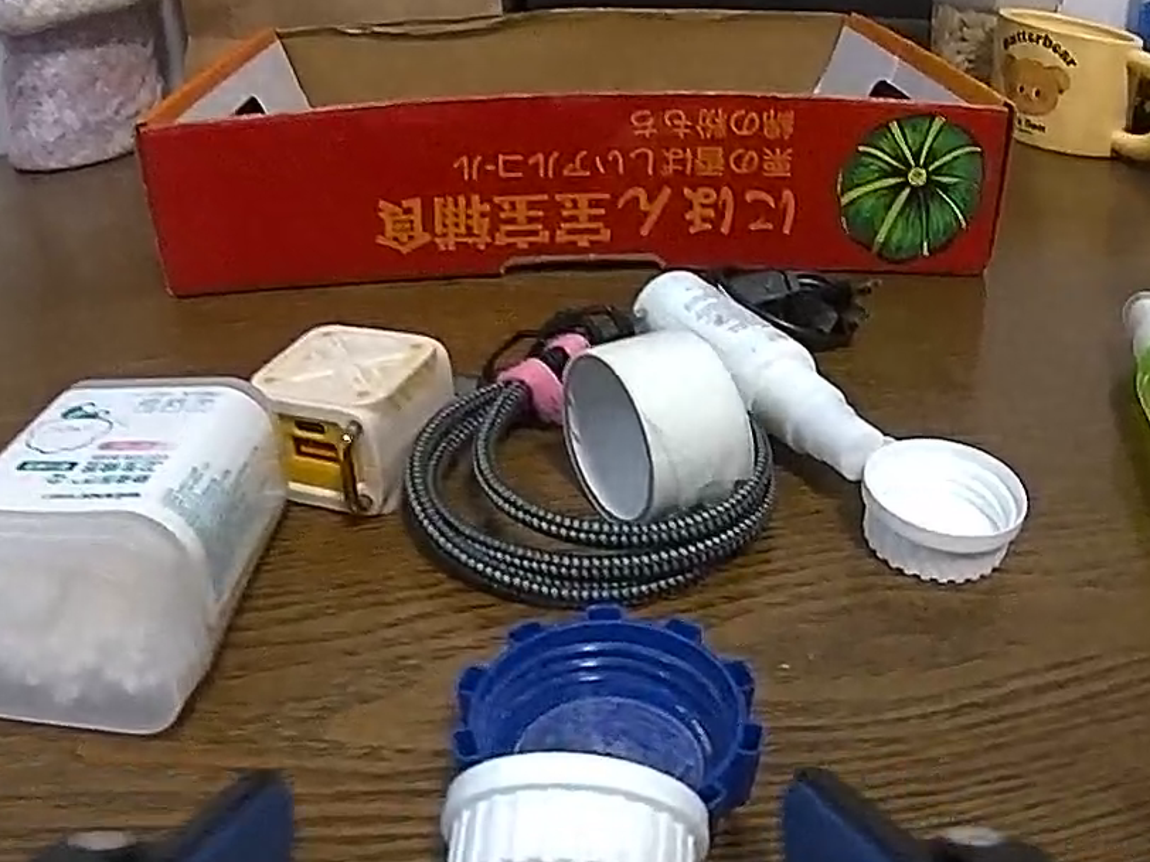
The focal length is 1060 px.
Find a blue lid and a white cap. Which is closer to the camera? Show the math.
Blue lid: pixel (611, 684), depth ≈ 19.3 cm
White cap: pixel (571, 851), depth ≈ 14.1 cm
Comparison: 14.1 < 19.3
Answer: white cap
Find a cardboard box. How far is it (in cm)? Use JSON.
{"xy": [697, 140], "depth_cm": 35.9}
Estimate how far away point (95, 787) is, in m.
0.195
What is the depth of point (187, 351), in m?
0.356
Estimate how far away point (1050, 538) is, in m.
0.251
